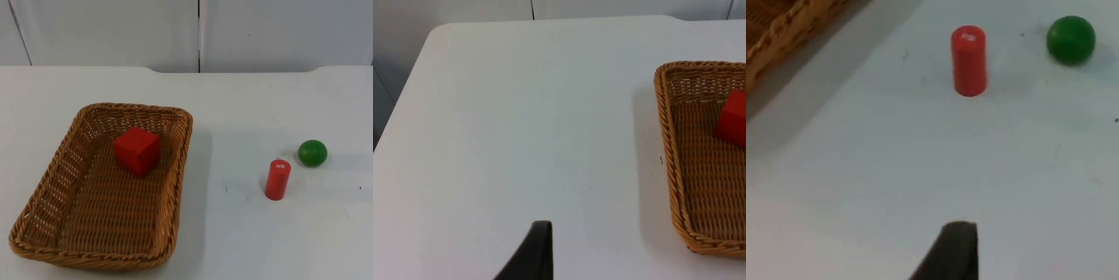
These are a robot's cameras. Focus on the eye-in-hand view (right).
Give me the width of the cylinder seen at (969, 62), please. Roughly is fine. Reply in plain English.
Probably around 3 centimetres.

